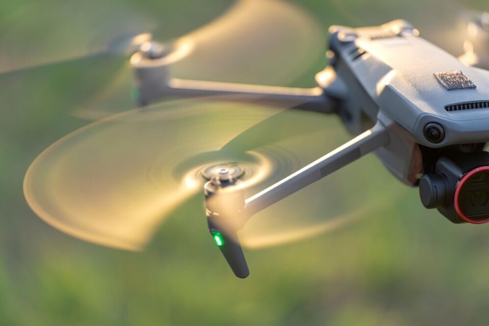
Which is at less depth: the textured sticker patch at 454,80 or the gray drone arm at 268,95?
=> textured sticker patch
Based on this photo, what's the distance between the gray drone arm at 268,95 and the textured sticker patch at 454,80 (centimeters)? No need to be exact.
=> 15
